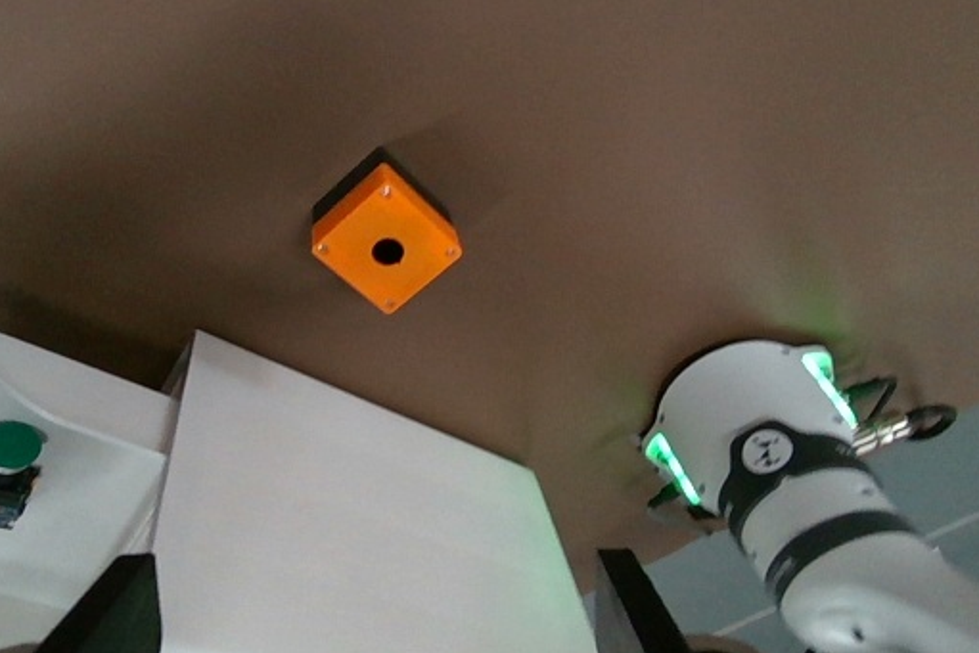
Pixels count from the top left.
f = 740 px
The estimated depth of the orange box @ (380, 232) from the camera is 495mm.
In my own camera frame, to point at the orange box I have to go up.
